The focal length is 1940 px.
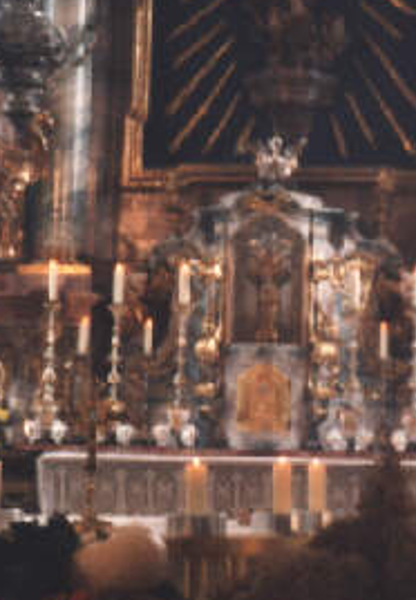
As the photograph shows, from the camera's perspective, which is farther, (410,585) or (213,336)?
(213,336)

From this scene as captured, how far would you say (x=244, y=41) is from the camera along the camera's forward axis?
44.2 ft

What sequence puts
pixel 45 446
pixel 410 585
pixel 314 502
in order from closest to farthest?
pixel 410 585 → pixel 314 502 → pixel 45 446

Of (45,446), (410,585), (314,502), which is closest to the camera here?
(410,585)

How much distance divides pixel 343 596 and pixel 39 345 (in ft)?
32.1

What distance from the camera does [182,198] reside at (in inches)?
529

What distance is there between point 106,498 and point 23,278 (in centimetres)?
206

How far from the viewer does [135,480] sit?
11.3m

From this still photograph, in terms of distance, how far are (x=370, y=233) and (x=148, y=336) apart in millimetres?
1769

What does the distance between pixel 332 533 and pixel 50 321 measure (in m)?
9.19

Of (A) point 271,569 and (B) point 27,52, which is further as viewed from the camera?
(B) point 27,52

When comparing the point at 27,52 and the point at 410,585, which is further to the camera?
the point at 27,52

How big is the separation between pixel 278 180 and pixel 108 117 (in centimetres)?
158

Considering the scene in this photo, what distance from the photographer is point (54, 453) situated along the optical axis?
11.4 meters

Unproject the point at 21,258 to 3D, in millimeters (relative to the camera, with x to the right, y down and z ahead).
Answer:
(-1267, -282, 13203)

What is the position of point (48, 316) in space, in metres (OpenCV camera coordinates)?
(-1.03, 0.11, 12.58)

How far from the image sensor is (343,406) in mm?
12353

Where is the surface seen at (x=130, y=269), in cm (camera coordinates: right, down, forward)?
(-52, -20, 1309)

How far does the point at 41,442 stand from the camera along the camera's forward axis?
1231 centimetres

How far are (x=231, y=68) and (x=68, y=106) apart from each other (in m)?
1.18

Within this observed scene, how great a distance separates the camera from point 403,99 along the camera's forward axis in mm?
13278

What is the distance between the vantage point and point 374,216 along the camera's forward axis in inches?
517

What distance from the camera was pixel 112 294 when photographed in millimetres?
12887
